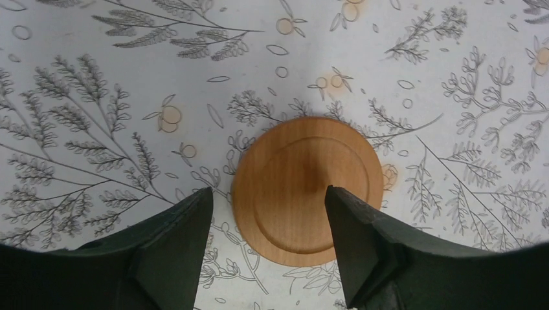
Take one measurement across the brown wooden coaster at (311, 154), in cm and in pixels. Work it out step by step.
Physical size ≈ 8.8 cm
Opposite edges: (253, 247), (355, 132)
Apparent size = √((355 - 253)² + (247 - 132)²) = 154 px
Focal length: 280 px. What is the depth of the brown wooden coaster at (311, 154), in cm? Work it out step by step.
Distance = focal length × physical size / apparent size = 280 × 8.8 / 154 = 16.0 cm
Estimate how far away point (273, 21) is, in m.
0.141
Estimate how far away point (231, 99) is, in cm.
14.5
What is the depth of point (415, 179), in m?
0.179
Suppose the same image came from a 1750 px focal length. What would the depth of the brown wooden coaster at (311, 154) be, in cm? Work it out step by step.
Distance = focal length × physical size / apparent size = 1750 × 8.8 / 154 = 100.0 cm
